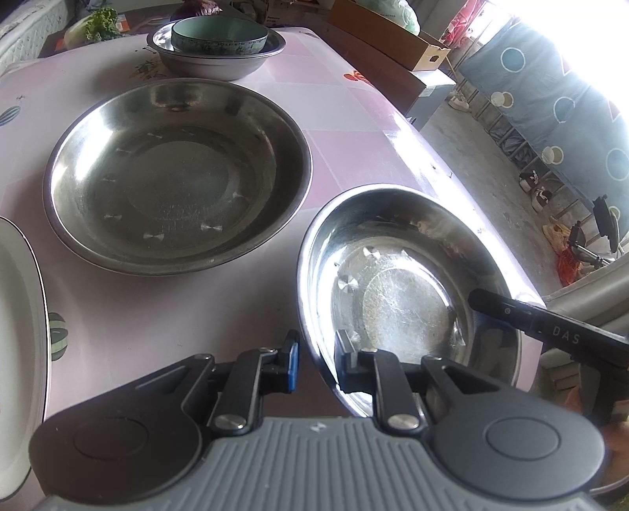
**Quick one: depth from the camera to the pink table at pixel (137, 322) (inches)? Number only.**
5.8

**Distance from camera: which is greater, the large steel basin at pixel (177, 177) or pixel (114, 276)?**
large steel basin at pixel (177, 177)

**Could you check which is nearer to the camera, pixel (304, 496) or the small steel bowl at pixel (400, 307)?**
pixel (304, 496)

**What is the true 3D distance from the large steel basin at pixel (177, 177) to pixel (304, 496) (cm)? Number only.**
21.8

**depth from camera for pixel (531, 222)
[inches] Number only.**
58.1

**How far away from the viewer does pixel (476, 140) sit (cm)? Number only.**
171.3

